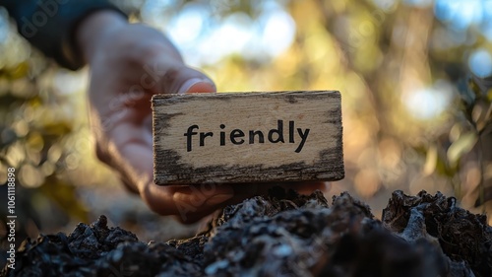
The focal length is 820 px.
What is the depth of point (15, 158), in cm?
66.0
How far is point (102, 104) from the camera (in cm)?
64.7
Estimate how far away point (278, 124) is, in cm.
45.3
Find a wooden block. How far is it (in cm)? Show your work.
Pixel: (247, 138)
Opposite edges: (154, 140), (341, 134)
Apparent size = √((341 - 154)² + (140 - 134)²) = 187 px
Actual size ≈ 10.3 cm
Depth = focal length · actual size / apparent size = 820 · 10.3 / 187 = 45.2 cm
